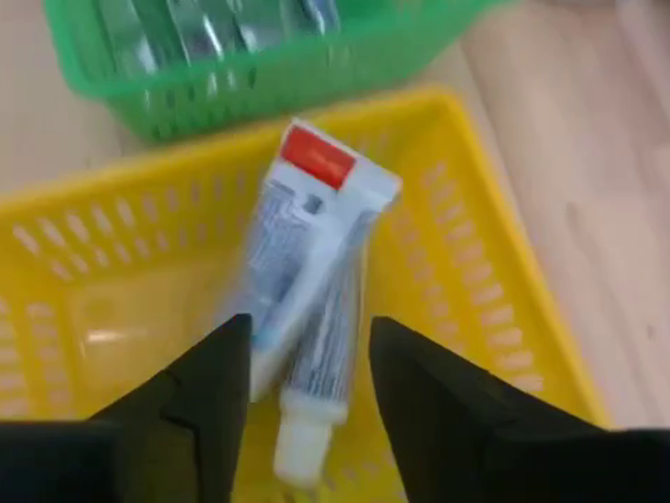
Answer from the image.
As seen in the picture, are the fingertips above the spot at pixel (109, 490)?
yes

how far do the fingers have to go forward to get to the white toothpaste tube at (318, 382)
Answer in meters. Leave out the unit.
0.021

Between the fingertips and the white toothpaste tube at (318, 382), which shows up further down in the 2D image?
the white toothpaste tube at (318, 382)

